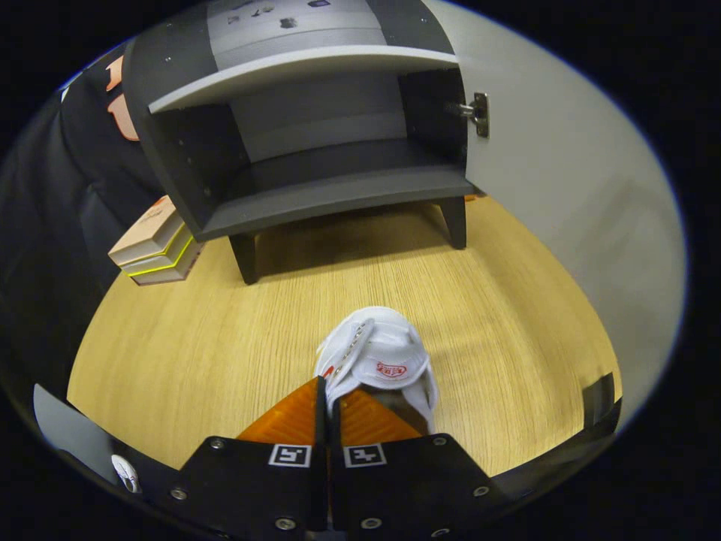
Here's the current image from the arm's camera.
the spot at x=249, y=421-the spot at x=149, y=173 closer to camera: The spot at x=249, y=421
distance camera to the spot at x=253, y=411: 165 millimeters
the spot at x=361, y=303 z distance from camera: 242 millimeters
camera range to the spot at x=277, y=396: 176 millimeters
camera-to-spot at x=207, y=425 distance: 151 millimeters
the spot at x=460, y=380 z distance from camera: 172 millimeters
